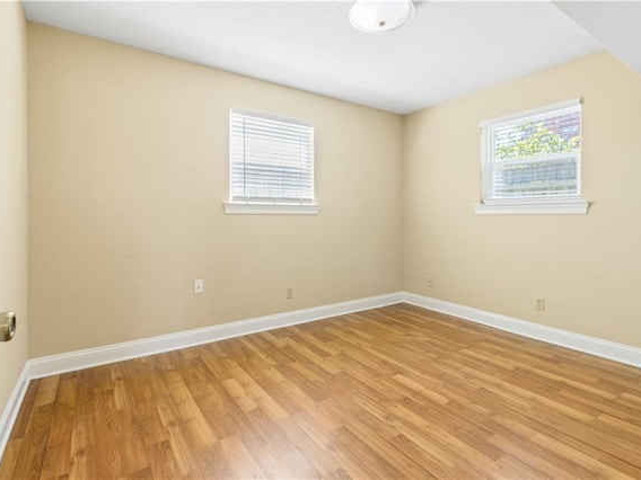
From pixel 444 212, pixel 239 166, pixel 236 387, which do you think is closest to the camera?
pixel 236 387

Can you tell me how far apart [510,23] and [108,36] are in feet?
9.30

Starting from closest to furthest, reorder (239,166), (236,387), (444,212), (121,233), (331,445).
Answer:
(331,445)
(236,387)
(121,233)
(239,166)
(444,212)

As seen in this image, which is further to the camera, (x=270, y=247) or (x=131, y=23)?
(x=270, y=247)

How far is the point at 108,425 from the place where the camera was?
189cm

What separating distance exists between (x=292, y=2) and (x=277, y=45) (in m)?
0.54

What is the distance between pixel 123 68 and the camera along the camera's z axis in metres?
2.71

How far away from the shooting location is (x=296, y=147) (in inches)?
141

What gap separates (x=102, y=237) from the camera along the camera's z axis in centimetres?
265

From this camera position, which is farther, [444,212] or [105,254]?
[444,212]

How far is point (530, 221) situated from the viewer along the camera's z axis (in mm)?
3165

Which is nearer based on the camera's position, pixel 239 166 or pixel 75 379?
pixel 75 379

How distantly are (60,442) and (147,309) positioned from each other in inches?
45.7

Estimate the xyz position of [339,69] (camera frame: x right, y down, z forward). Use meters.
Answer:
(0.17, -1.51, 3.09)

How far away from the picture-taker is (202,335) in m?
3.07

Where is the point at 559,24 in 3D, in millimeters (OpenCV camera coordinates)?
(1620, -1464, 2318)

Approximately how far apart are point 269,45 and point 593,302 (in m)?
3.29

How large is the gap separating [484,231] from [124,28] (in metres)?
3.53

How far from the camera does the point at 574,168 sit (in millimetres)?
2891

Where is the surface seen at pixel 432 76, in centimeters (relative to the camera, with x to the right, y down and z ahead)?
(104, -151, 319)

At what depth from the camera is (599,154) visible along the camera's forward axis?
2.72m

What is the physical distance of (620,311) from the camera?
104 inches

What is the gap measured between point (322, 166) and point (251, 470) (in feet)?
9.47
